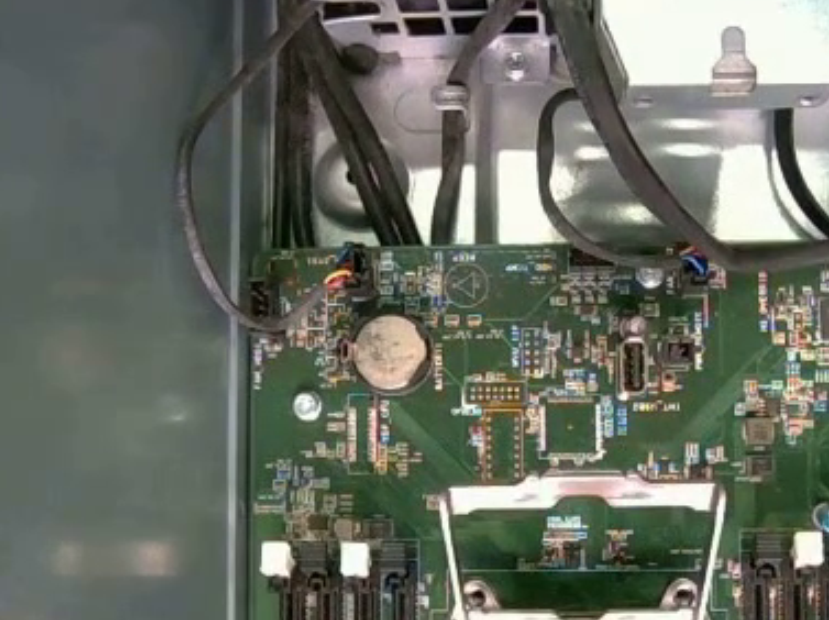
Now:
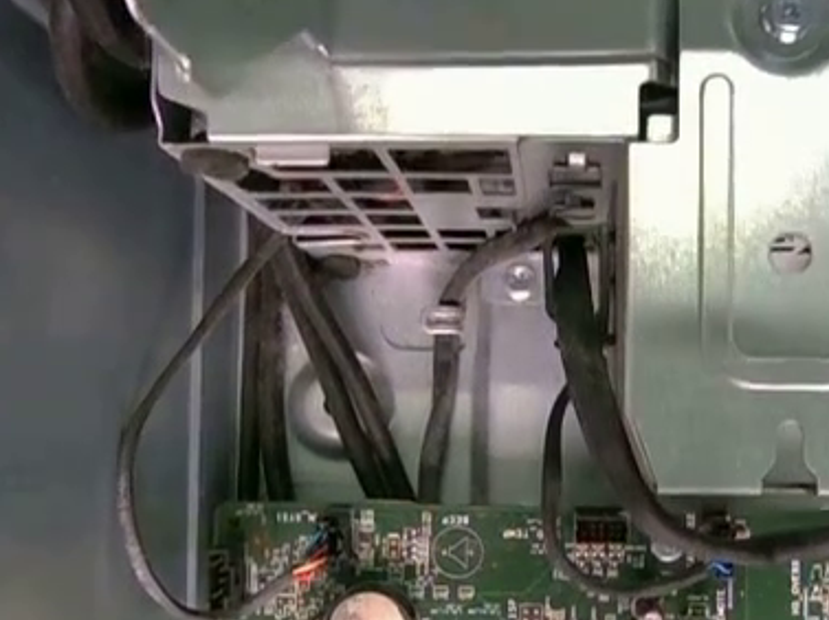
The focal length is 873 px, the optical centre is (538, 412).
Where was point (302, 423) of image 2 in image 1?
[327, 196]
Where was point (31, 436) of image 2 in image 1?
[115, 91]
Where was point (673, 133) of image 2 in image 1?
out of view
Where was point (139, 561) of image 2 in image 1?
[195, 245]
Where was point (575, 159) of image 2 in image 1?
out of view
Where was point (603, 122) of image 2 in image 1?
out of view
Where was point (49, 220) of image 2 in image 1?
out of view
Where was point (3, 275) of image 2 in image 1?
out of view
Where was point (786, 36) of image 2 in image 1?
out of view
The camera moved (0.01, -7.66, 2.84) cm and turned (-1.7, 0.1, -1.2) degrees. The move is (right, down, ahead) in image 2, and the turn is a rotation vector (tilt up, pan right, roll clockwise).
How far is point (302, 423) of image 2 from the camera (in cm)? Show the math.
Same point in image 1: (327, 196)
Lens distortion: small
Corrected for the turn = (327, 196) rotated by (1.7, -0.1, 1.2) degrees = (329, 164)
Shift in y = 164 − 423 = -259 px
Pixels from centre = 164 − 412 = -248 px
Depth = (focal length × move down − pixels from centre × move ahead) ÷ shift = (873 × (-7.66) − (-248) × 2.84) ÷ (-259) = (-6687.18 − (-704.32)) ÷ (-259) = -5982.86 ÷ (-259) = 23.1 cm
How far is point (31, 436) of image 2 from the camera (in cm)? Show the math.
Same point in image 1: (115, 91)
Lens distortion: small
Corrected for the turn = (115, 91) rotated by (1.7, -0.1, 1.2) degrees = (115, 52)
Shift in y = 52 − 436 = -384 px
Pixels from centre = 52 − 412 = -360 px
Depth = (focal length × move down − pixels from centre × move ahead) ÷ shift = (873 × (-7.66) − (-360) × 2.84) ÷ (-384) = (-6687.18 − (-1022.4)) ÷ (-384) = -5664.78 ÷ (-384) = 14.8 cm
